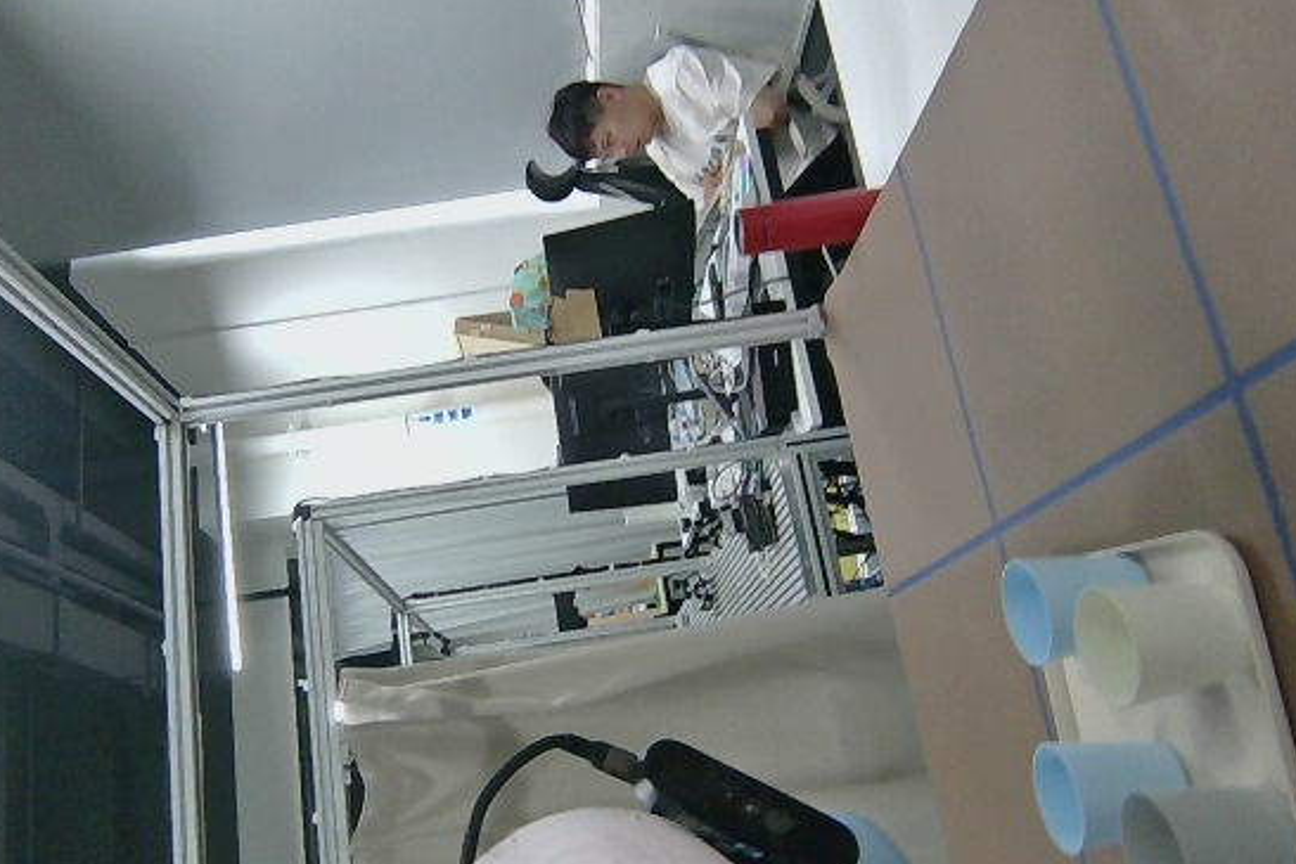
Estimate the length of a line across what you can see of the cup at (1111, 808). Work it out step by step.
Real size ≈ 6.8 cm
Edges: (1110, 744), (1112, 844)
Apparent size = √((1112 − 1110)² + (844 − 744)²) = 100 px
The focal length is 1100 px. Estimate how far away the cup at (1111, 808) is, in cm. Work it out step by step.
Depth = focal length × real size / apparent size = 1100 × 6.8 / 100 = 74.8 cm
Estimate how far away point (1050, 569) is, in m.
0.776
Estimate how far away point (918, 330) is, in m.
1.174
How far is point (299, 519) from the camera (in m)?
2.183
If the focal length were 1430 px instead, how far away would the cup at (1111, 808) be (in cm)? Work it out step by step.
Depth = focal length × real size / apparent size = 1430 × 6.8 / 100 = 97.2 cm
